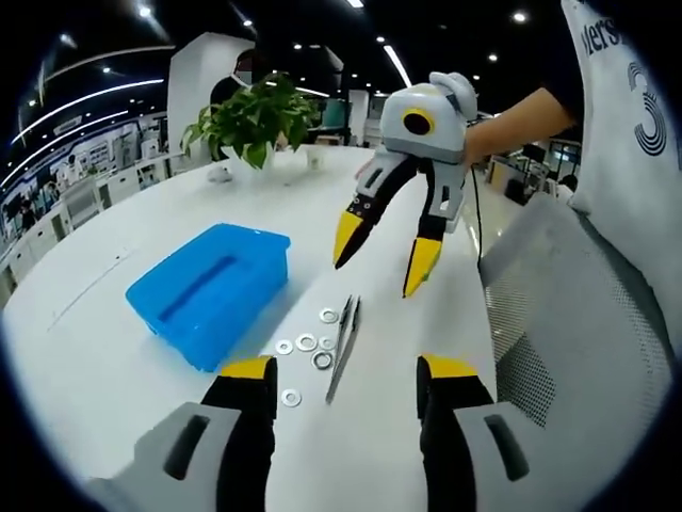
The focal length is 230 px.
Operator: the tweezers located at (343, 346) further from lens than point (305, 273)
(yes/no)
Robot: no
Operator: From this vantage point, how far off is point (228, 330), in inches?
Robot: I'd estimate 6.6 in.
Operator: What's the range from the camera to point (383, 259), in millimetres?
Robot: It's about 314 mm away.
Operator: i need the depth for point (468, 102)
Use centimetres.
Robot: Maybe 13.4 cm.
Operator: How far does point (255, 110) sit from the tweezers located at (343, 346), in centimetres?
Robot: Approximately 55.2 cm.
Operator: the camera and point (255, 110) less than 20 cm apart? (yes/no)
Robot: no
